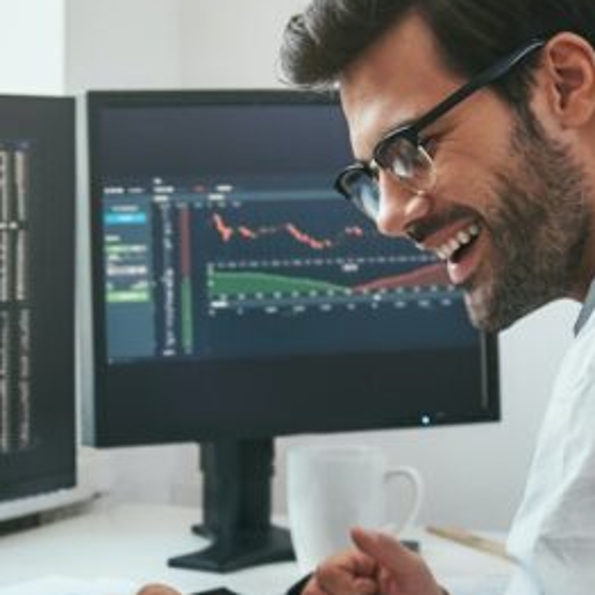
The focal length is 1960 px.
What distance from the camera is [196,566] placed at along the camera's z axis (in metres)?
2.01

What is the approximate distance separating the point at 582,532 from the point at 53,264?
2.91 ft

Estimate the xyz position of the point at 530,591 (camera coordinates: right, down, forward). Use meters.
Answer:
(0.13, 0.17, 1.14)

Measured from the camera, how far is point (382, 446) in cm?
259

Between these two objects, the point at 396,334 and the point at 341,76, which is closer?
the point at 341,76

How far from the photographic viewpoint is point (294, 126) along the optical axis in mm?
2081

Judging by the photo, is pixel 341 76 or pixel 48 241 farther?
pixel 48 241

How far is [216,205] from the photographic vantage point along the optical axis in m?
2.05

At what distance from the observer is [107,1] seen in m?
2.43

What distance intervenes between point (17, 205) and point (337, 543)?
465 millimetres

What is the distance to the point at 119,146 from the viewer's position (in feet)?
6.58

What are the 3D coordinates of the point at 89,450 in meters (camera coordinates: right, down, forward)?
(-0.25, 0.19, 2.37)

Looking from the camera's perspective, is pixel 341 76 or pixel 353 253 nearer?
pixel 341 76

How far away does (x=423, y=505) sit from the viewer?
2.58 meters

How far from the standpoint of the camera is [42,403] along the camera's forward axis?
1.91 m

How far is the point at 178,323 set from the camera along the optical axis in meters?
2.05

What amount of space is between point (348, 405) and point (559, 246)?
2.45 ft

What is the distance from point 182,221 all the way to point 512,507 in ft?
2.40

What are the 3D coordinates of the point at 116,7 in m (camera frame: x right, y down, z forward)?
(-0.22, -0.36, 2.45)

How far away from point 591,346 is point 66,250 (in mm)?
825

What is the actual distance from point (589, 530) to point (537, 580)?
0.04 meters
